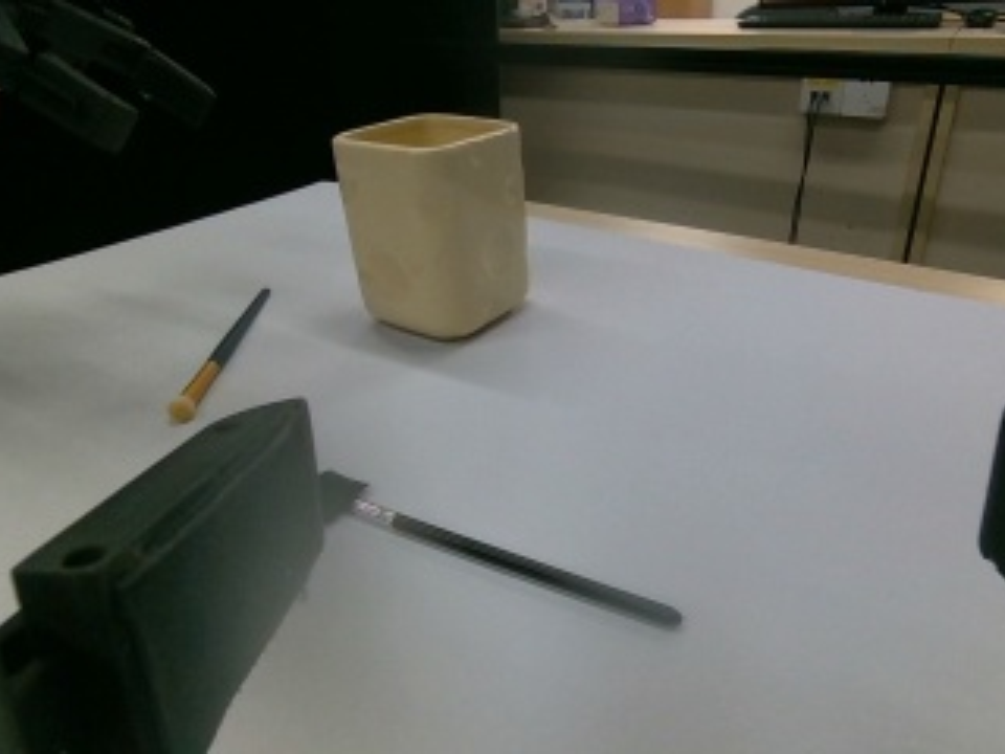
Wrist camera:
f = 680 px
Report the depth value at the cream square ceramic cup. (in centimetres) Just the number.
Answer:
33.6
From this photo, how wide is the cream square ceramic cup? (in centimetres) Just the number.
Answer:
9.8
